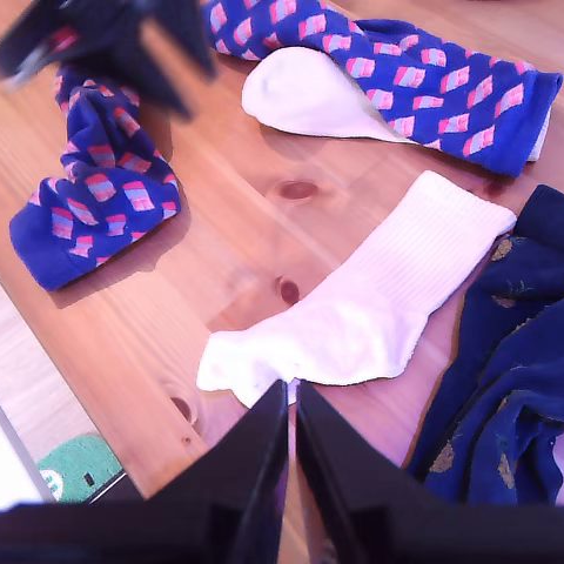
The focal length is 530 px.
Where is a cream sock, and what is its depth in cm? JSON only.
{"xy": [303, 99], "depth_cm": 39.2}
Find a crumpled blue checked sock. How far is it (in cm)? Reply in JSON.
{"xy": [92, 195], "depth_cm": 35.2}
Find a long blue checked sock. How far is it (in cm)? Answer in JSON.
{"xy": [427, 81], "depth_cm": 38.9}
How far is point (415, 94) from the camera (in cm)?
38.8
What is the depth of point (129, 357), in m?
0.334
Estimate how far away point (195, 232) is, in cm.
37.7
